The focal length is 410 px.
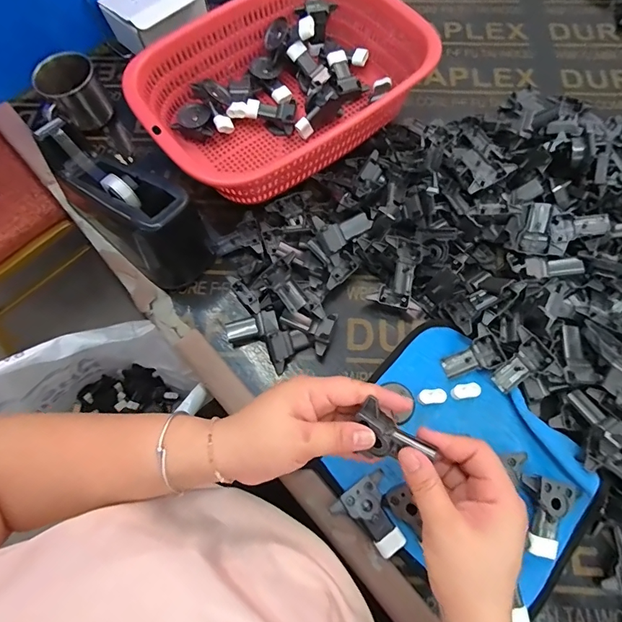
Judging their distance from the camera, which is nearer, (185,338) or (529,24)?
(185,338)

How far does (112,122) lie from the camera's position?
57.4cm

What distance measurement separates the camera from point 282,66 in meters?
0.54

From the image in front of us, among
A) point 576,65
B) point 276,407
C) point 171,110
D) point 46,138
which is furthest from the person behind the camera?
point 576,65

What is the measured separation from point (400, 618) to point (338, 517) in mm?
90

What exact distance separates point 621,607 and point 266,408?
0.35 metres

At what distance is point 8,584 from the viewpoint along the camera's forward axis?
0.20 metres

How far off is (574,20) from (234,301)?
0.67 metres

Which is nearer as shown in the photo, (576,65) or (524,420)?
(524,420)

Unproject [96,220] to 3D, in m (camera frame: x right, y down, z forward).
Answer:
(-0.271, -0.114, 0.515)

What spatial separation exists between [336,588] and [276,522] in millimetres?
71

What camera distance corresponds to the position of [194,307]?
472 millimetres

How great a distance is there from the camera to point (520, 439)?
1.298ft

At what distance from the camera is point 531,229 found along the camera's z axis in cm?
46.2

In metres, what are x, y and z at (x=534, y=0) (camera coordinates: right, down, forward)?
(0.348, -0.485, 0.629)

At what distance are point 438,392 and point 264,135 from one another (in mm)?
391

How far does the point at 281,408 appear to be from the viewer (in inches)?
11.15

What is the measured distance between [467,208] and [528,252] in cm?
8.6

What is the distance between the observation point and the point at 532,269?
0.46m

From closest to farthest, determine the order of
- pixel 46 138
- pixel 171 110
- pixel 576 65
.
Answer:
pixel 46 138 → pixel 171 110 → pixel 576 65

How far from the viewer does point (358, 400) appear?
11.39 inches

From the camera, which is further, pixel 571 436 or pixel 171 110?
pixel 171 110

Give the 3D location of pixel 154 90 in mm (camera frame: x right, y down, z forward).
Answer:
(-192, -269, 494)
